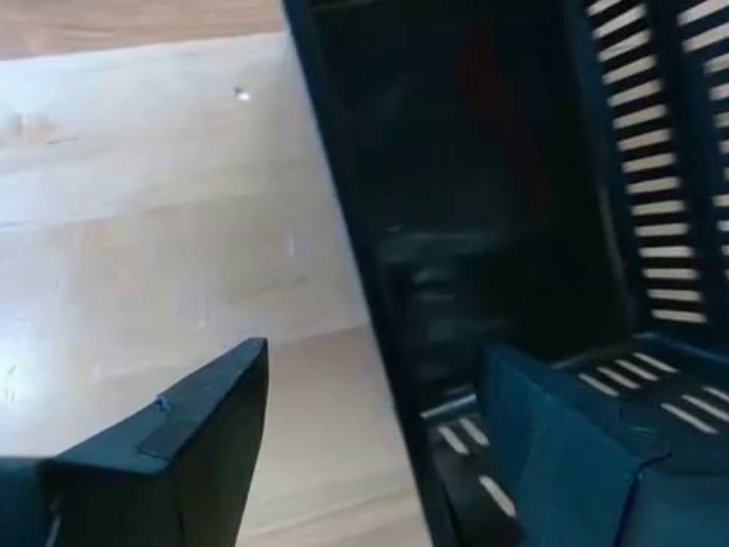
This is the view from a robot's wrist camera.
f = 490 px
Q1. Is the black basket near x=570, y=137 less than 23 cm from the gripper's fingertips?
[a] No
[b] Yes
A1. b

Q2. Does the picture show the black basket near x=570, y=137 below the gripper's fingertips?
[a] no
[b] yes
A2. a

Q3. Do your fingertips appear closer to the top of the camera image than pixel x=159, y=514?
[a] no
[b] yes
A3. b

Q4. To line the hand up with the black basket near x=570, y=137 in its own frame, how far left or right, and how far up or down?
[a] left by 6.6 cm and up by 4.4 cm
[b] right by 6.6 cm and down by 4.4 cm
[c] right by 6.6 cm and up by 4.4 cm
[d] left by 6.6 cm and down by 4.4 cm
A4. c

